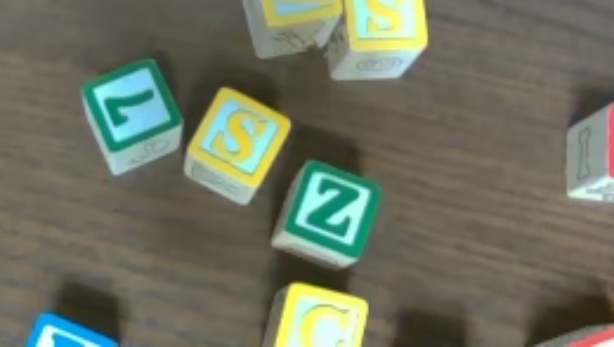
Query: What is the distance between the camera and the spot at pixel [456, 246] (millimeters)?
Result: About 330 millimeters
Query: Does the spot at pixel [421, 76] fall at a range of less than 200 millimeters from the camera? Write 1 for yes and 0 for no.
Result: 0
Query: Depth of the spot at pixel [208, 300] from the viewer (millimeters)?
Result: About 302 millimeters
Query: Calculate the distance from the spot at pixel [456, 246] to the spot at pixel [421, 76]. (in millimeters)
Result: About 73 millimeters
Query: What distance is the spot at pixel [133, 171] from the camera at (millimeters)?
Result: About 310 millimeters
